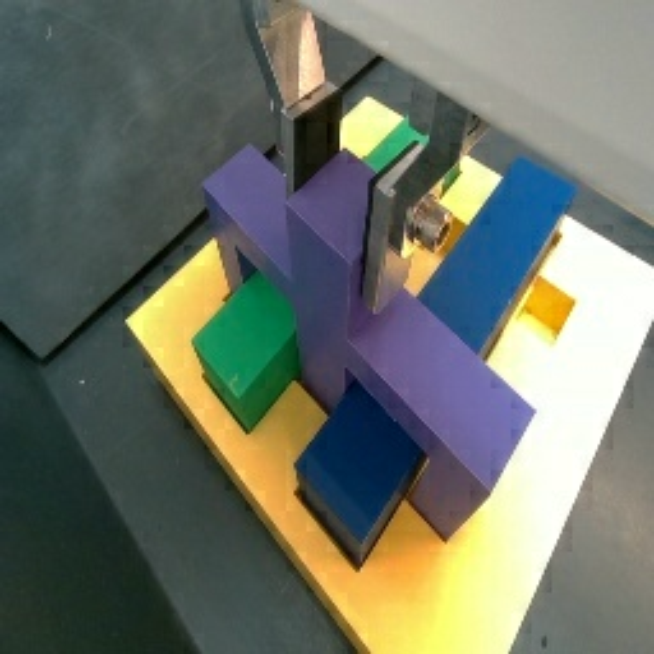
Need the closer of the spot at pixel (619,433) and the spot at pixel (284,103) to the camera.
That's the spot at pixel (284,103).
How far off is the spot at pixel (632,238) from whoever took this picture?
Estimated at 317 mm.
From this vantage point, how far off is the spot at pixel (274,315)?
Roughly 202 mm.
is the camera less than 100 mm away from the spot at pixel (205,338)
no
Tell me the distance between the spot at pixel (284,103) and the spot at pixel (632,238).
Just about 323 mm.
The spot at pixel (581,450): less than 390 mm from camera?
yes
